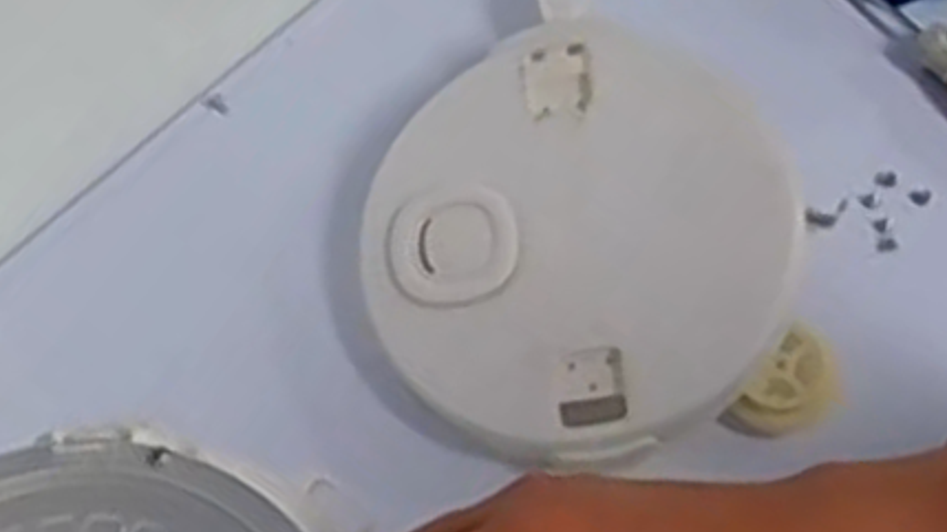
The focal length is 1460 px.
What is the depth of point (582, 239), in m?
0.666
